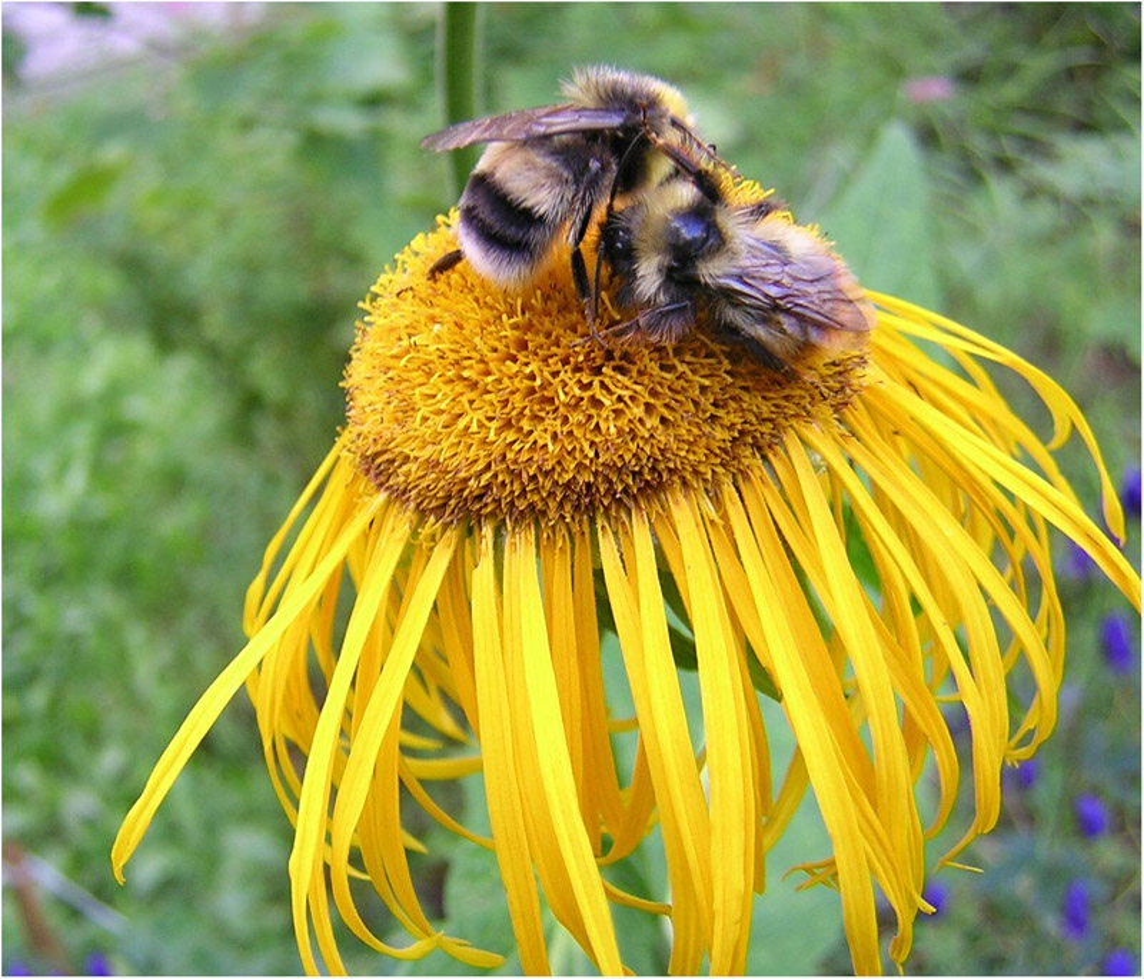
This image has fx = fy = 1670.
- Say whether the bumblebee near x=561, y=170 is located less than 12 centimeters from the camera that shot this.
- Yes
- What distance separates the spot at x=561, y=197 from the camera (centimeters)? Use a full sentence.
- The spot at x=561, y=197 appears at a camera distance of 9.3 centimeters.
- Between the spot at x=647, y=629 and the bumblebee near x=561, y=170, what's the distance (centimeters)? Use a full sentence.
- The bumblebee near x=561, y=170 lies at a distance from the spot at x=647, y=629 of about 2.6 centimeters.
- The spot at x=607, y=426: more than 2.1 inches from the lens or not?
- Yes
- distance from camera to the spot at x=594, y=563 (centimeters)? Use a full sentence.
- The spot at x=594, y=563 has a depth from the camera of 9.7 centimeters.
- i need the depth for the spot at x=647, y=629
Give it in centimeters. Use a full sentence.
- Along the camera's viewing axis, the spot at x=647, y=629 is 9.3 centimeters out.
